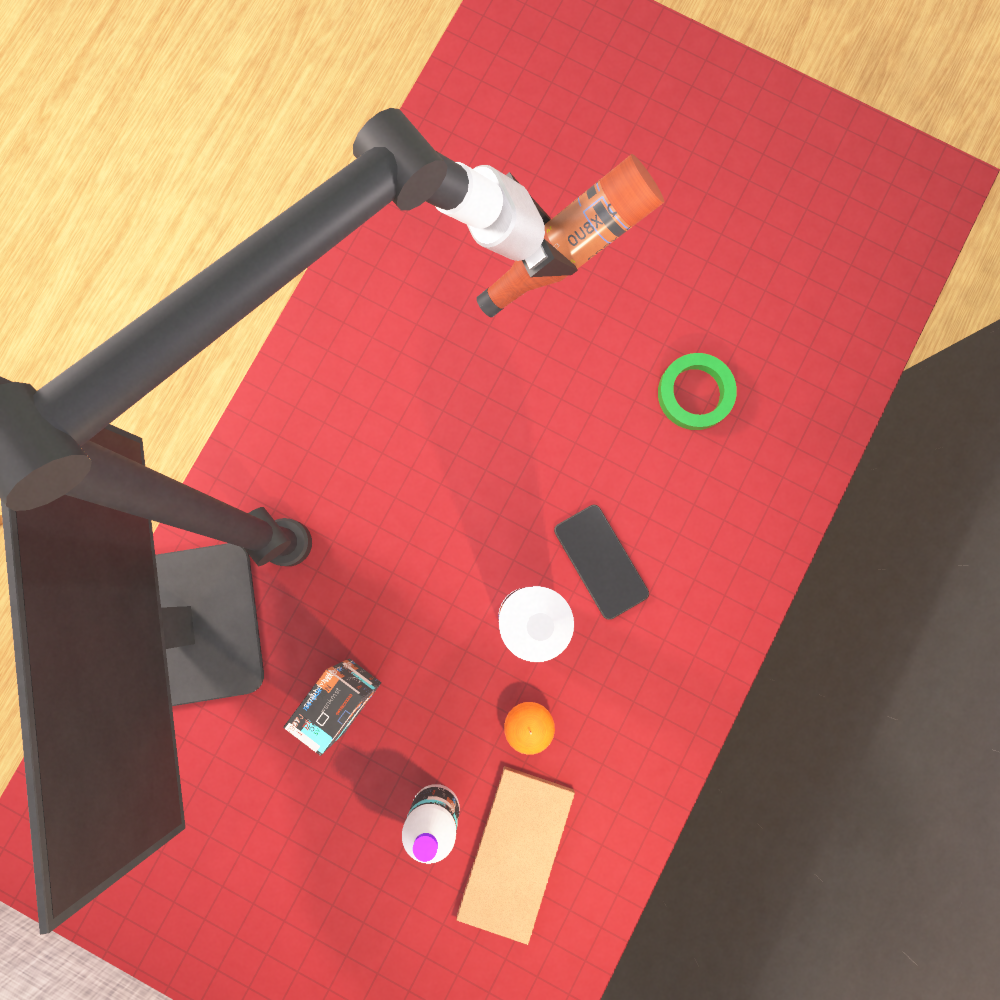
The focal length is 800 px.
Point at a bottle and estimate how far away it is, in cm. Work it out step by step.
Pixel: (431, 824)
Edge pixels: (407, 815), (455, 831)
Apparent size = √((455 − 407)² + (831 − 815)²) = 51 px
Physical size ≈ 6.5 cm
Depth = focal length × physical size / apparent size = 800 × 6.5 / 51 = 102.0 cm
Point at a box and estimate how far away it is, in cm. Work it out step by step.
Pixel: (515, 855)
Edge pixels: (491, 931), (540, 778)
Apparent size = √((540 − 491)² + (931 − 778)²) = 161 px
Physical size ≈ 21.5 cm
Depth = focal length × physical size / apparent size = 800 × 21.5 / 161 = 106.8 cm
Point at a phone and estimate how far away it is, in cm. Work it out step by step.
Pixel: (601, 562)
Edge pixels: (574, 515), (628, 608)
Apparent size = √((628 − 574)² + (608 − 515)²) = 108 px
Physical size ≈ 15.7 cm
Depth = focal length × physical size / apparent size = 800 × 15.7 / 108 = 116.3 cm
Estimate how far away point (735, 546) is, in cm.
118.7
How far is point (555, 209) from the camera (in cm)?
124.5
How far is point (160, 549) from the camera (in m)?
1.18
